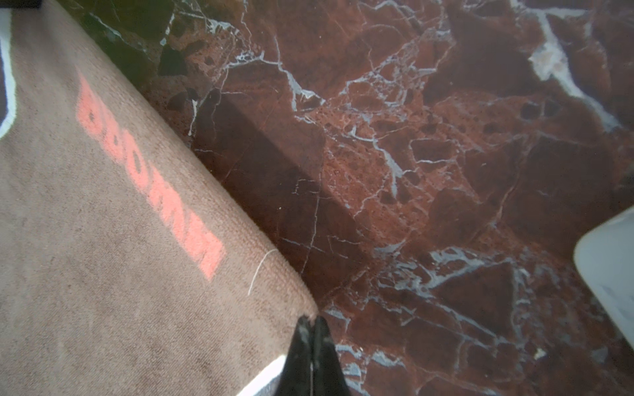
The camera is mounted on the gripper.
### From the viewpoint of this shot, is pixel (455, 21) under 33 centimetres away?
Yep

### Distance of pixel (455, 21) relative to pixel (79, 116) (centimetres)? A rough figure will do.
About 27 centimetres

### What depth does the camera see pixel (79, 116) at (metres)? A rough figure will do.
About 0.16 metres

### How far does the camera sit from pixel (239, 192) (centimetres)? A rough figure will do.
About 16 centimetres

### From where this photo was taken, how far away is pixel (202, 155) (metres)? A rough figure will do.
About 0.16 metres

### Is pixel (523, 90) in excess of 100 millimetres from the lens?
Yep

